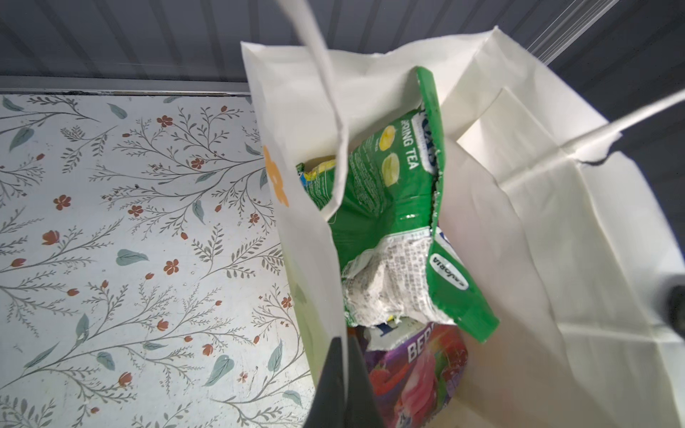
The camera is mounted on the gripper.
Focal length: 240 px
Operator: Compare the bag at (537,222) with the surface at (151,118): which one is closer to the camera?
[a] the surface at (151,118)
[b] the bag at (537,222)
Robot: b
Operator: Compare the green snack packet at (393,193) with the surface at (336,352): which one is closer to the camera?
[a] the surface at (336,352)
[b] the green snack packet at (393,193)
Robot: a
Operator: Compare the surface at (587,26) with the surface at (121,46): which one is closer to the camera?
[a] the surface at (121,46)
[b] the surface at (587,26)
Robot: a
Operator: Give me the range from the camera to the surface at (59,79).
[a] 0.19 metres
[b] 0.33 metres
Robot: b
